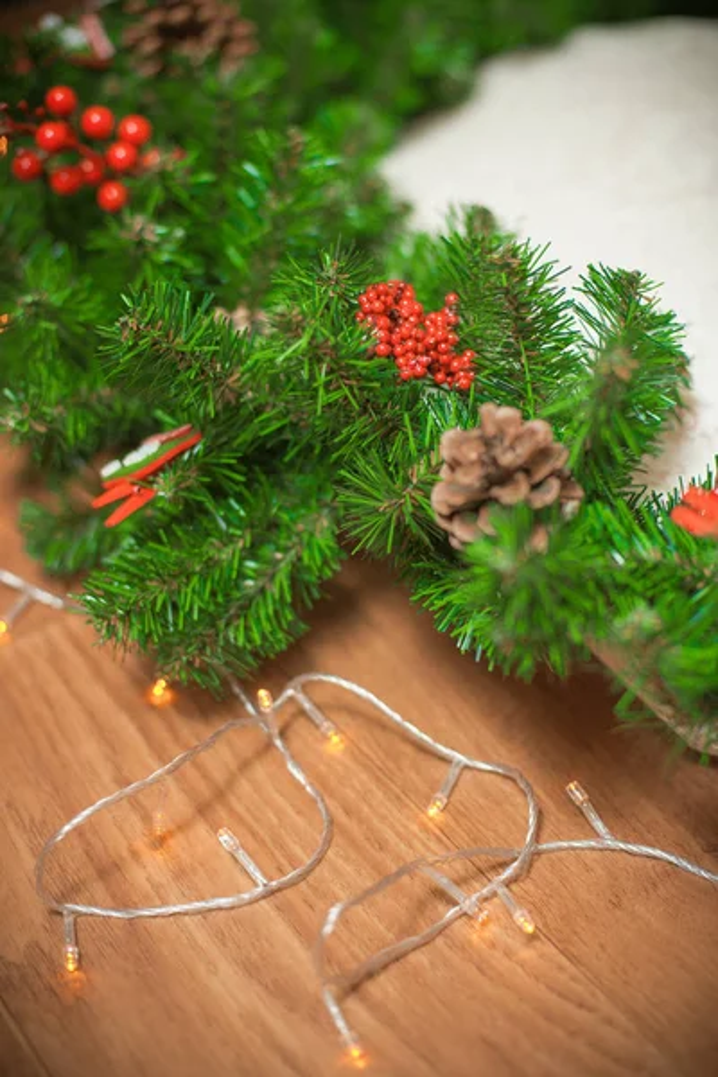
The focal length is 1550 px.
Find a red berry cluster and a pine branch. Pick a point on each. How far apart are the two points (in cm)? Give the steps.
Red berry cluster: at (417, 334), depth ~ 53.1 cm
Pine branch: at (620, 379), depth ~ 48.4 cm
Gap in the image plane ~ 6.5 cm
Depth gap = 53.1 - 48.4 = 4.7 cm
Distance = sqrt(gap in the image plane**2 + depth gap**2) = sqrt(6.5**2 + 4.7**2) = 8.0 cm
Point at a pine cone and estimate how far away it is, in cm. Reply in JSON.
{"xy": [499, 474], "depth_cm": 48.4}
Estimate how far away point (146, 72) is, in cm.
67.4
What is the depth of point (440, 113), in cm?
73.8
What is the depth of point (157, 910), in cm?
53.6
